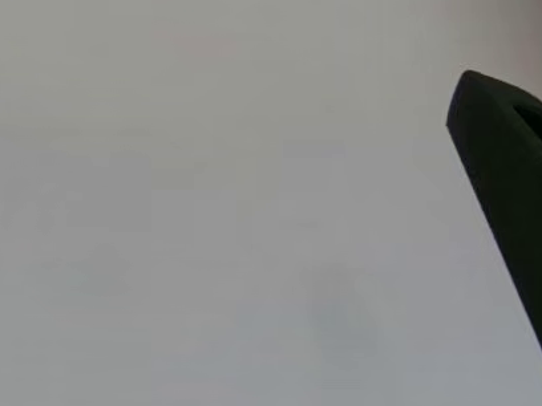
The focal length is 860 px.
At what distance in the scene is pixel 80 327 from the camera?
31.4 cm

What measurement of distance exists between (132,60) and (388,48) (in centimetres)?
13.1

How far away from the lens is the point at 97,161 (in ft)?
1.210

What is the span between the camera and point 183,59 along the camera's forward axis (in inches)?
16.65

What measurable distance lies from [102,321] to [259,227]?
0.261 ft

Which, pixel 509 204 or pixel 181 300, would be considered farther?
pixel 181 300

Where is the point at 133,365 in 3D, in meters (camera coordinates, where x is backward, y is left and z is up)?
(-0.308, 0.050, -0.058)

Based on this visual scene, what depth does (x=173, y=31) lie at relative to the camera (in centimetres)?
43.6

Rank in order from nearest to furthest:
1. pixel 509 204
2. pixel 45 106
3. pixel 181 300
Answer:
pixel 509 204
pixel 181 300
pixel 45 106

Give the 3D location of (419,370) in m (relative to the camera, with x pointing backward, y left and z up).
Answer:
(-0.331, -0.050, -0.059)

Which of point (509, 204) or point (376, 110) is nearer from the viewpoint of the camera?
point (509, 204)

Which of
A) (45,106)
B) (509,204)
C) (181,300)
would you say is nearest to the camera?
(509,204)

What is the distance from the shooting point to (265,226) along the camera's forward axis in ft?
1.188

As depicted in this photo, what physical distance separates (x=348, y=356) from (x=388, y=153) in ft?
0.359

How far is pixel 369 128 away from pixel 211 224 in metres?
0.098

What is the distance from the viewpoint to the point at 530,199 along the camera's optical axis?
114mm

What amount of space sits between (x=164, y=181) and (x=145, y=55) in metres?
0.083

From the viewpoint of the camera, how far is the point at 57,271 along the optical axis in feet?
1.075

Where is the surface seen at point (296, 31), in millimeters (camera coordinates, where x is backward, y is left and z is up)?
(-451, -12, 89)

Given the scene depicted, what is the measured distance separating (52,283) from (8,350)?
3.3 cm

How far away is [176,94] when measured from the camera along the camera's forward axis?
1.327 feet

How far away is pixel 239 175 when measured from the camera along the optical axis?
37.8 centimetres

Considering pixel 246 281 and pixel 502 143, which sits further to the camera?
pixel 246 281
